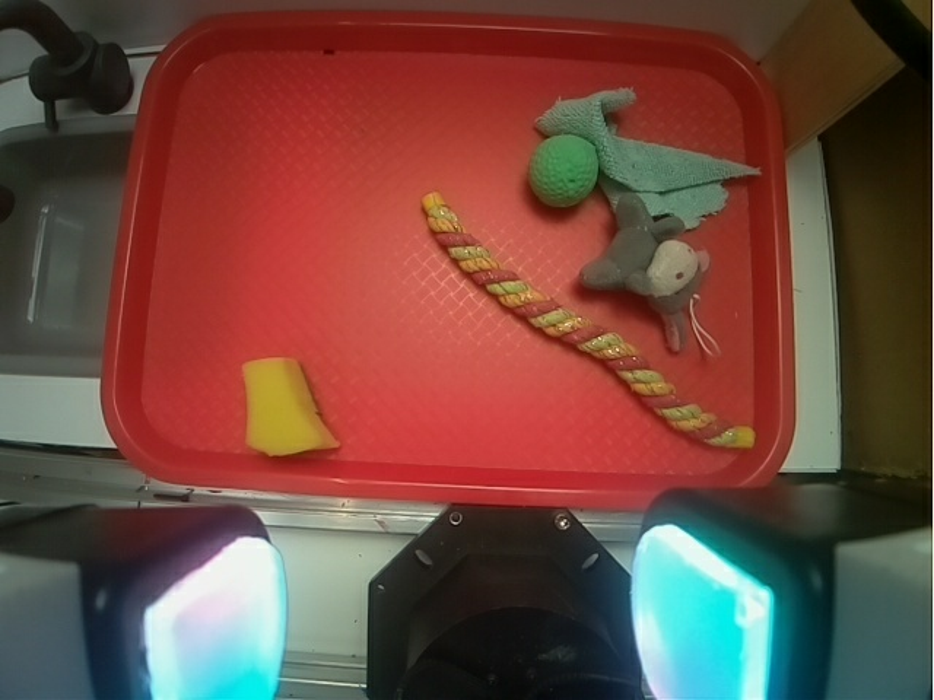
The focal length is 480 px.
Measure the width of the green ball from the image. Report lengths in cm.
3.8

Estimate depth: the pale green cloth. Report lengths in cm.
28.9

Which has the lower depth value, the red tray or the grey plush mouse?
grey plush mouse

